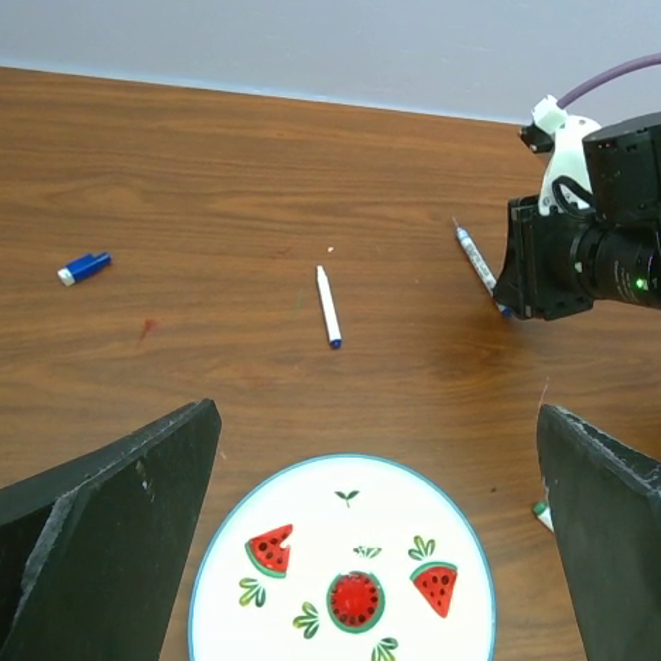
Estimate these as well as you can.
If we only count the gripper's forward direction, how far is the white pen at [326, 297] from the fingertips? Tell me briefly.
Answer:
About 269 mm, forward only.
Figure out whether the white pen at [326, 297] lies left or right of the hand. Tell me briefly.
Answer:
Left!
